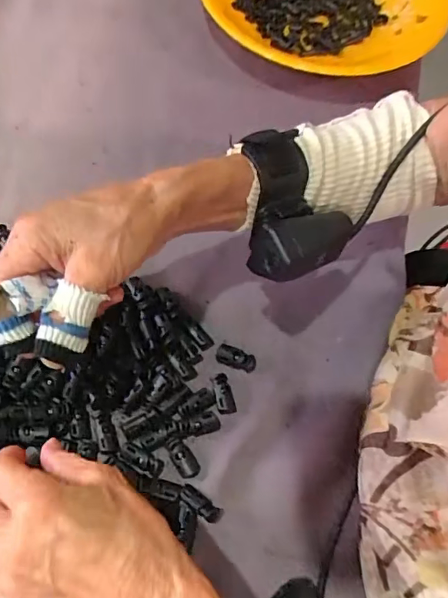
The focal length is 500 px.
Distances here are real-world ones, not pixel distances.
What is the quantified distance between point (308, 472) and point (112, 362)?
15.4 centimetres

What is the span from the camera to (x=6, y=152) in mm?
414

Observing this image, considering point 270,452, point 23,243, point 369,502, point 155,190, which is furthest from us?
point 270,452

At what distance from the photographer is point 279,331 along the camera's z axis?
15.69 inches

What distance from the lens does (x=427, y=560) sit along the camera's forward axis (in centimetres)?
30.0

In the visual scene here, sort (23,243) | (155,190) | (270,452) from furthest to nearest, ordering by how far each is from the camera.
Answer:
(270,452), (155,190), (23,243)

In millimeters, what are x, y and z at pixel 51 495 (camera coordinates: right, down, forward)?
(-82, 92, 224)

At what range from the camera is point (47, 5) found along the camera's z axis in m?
0.488

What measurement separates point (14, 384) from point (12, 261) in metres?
0.112

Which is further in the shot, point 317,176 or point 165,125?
point 165,125

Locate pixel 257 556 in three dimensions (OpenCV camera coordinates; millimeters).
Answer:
(18, 165, 330)

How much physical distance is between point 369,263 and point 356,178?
4.03 inches

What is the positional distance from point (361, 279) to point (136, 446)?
221 mm

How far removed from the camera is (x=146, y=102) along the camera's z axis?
1.498 ft

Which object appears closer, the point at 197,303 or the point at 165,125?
the point at 197,303

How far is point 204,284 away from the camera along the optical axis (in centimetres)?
39.7

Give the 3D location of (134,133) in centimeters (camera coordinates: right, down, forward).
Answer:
(-8.7, -15.4, 45.3)

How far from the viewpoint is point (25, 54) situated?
17.80 inches

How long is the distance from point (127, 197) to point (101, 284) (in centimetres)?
5.1

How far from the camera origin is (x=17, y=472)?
0.235m

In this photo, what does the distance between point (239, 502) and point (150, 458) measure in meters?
0.066

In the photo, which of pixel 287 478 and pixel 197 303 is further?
pixel 197 303

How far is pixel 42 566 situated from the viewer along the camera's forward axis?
0.215 meters
